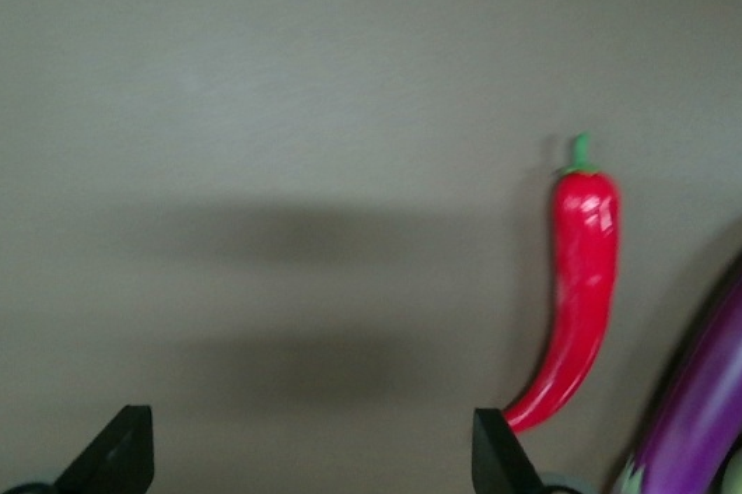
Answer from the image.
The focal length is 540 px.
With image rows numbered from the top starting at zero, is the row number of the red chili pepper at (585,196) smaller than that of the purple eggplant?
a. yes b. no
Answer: a
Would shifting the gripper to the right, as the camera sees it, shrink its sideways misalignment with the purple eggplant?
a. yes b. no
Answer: a
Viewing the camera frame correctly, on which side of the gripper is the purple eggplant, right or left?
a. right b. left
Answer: a
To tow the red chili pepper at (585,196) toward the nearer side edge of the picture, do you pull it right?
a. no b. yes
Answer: b
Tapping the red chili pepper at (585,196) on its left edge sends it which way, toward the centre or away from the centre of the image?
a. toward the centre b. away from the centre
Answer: b
